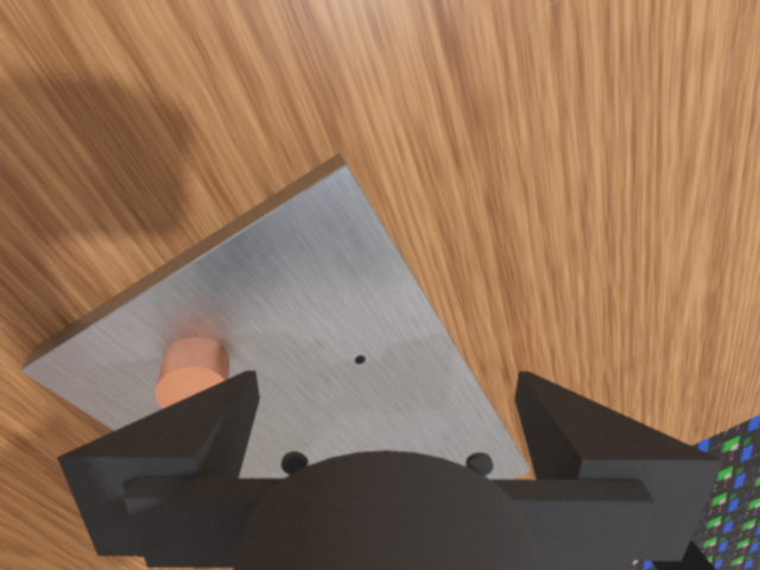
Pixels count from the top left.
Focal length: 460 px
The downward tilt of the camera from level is 56 deg.
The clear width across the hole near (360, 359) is 0.2 inches.
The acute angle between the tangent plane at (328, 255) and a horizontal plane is 0 deg.
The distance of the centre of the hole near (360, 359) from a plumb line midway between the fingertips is 0.8 inches.
